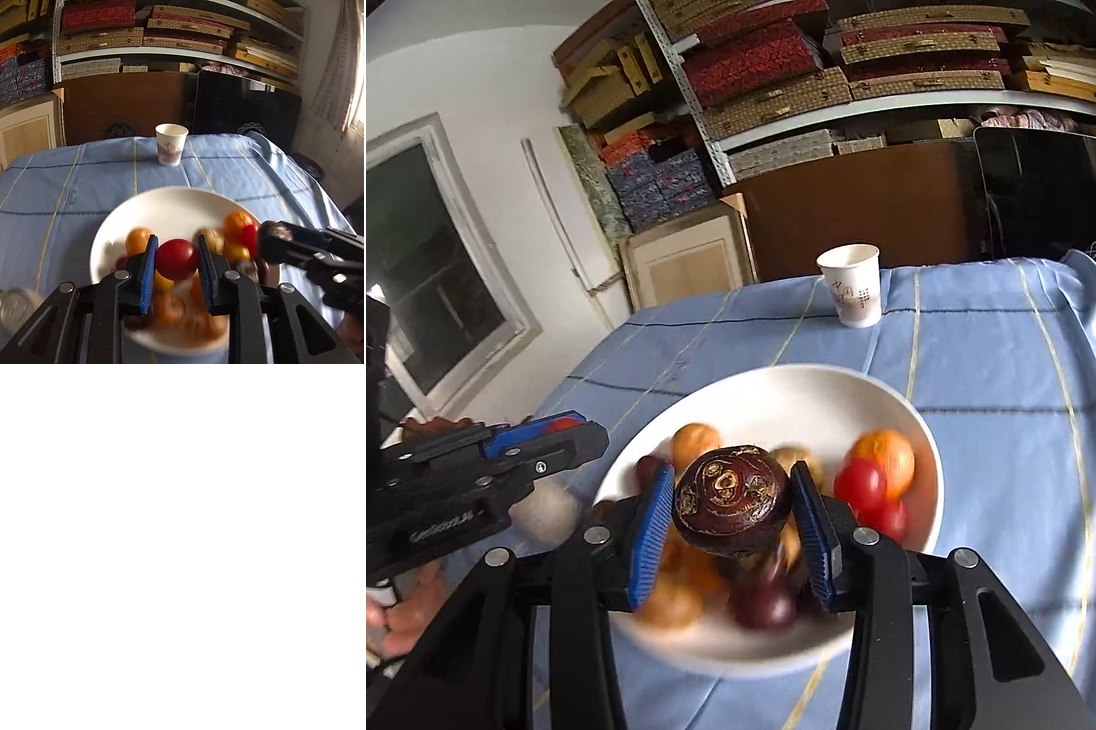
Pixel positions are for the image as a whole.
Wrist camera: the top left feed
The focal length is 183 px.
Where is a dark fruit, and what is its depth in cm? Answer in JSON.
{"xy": [272, 231], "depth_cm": 13.6}
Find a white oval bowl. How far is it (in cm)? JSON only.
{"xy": [167, 204], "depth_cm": 30.7}
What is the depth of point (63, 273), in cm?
20.9
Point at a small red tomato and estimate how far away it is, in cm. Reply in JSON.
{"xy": [177, 260], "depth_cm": 10.4}
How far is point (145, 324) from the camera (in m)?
0.145
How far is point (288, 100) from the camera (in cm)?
112.9
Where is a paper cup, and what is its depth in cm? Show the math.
Pixel: (170, 148)
Edges: (156, 145), (184, 145)
Apparent span = 184 − 156 = 28 px
True span ≈ 6.2 cm
Depth = focal length × true span / apparent span = 183 × 6.2 / 28 = 40.5 cm
